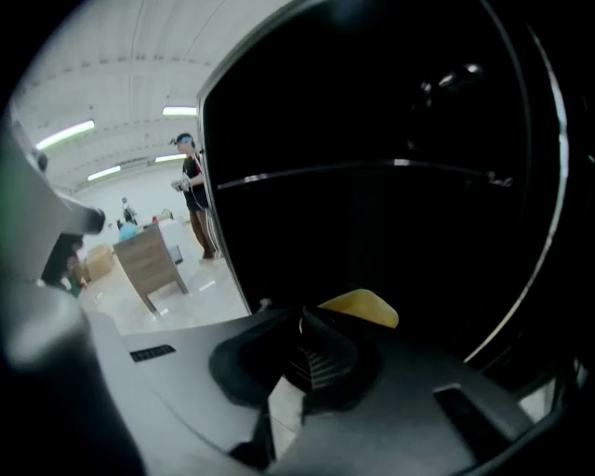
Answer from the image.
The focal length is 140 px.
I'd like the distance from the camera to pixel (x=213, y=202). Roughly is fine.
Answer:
0.22 meters
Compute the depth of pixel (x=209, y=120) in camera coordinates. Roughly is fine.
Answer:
0.18 meters
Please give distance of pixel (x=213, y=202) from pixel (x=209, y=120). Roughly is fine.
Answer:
0.15 meters
